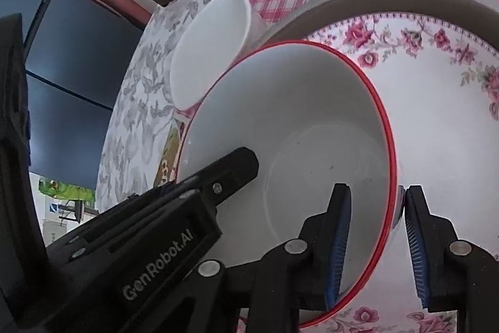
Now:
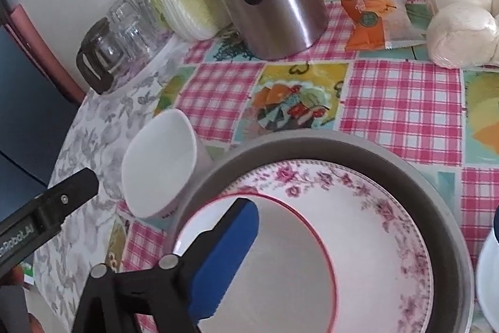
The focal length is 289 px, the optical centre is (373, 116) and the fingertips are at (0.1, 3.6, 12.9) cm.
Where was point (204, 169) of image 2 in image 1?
[258, 36]
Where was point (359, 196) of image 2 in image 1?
[459, 63]
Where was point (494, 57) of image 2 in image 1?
out of view
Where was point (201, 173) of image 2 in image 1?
[254, 41]
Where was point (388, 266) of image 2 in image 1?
[493, 173]
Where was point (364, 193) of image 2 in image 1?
[467, 59]
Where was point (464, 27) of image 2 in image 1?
out of view
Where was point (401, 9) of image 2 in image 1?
out of view
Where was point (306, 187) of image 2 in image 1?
[386, 52]
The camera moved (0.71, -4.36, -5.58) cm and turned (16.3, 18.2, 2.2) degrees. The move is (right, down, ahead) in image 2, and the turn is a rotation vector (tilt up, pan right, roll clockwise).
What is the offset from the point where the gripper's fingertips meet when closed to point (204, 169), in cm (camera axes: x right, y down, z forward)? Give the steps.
Match in image 1: (258, 36)
Lens distortion: too large to triangulate
Depth: about 23.2 cm
Right of the camera: about -15.7 cm
Down from the camera: about 4.9 cm
From the fingertips = (right, down, depth) - fingertips = (-15.7, 4.9, 23.2) - (0.1, 3.6, 12.9) = (-15.8, 1.3, 10.3) cm
Between the fingers? no
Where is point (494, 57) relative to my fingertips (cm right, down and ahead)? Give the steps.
Match in image 1: out of view, so can't triangulate
Depth: about 29.0 cm
Right of the camera: about 13.1 cm
Down from the camera: about -6.4 cm
From the fingertips = (right, down, depth) - fingertips = (13.1, -6.4, 29.0) - (0.1, 3.6, 12.9) = (13.0, -10.0, 16.1) cm
Between the fingers? no
